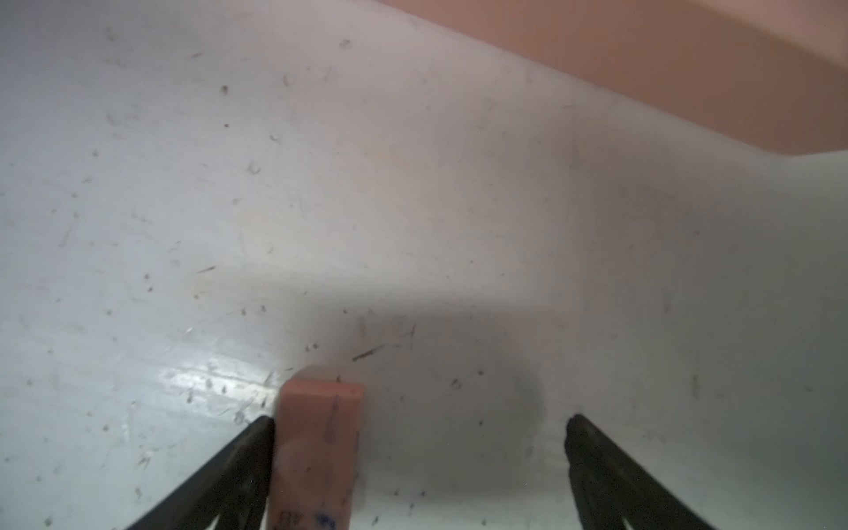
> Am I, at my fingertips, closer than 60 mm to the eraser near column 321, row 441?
yes
